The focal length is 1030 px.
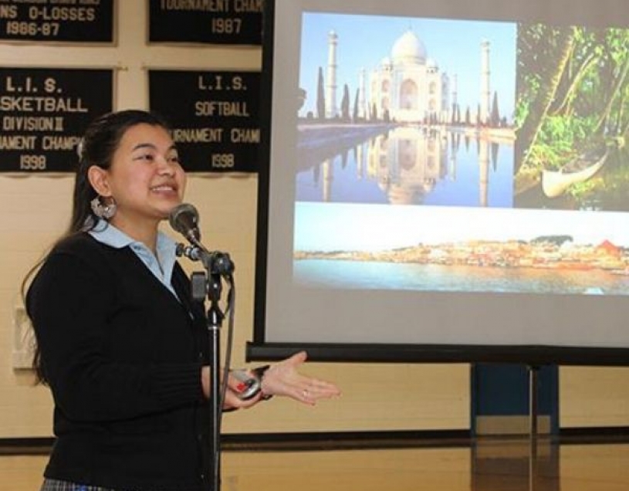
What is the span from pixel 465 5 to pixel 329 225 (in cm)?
92

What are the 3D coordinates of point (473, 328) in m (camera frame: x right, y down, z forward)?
(0.55, 0.29, 3.58)

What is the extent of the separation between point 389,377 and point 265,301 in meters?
2.65

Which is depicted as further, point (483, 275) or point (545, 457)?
point (545, 457)

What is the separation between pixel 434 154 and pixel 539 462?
8.22ft

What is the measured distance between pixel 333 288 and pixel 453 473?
197cm

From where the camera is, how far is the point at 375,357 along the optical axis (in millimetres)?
3494

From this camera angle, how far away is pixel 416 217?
359 cm

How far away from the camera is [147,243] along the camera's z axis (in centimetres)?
187

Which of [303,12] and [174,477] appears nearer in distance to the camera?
[174,477]

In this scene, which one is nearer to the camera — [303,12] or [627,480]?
[303,12]

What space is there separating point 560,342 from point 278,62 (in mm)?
1389

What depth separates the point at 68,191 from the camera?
580cm

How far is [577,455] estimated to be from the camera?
225 inches

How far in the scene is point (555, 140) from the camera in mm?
3676

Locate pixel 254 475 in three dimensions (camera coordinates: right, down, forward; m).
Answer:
(-0.29, 1.11, 4.97)

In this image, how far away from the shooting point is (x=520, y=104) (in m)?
3.65

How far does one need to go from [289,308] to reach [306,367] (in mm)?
2396

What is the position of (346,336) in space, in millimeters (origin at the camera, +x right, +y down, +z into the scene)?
(109, 312, 3545)

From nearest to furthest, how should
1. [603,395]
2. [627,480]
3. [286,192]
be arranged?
[286,192], [627,480], [603,395]

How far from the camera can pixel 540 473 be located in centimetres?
517

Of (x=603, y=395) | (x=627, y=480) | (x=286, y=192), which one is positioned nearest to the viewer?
(x=286, y=192)

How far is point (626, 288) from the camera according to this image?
364 cm
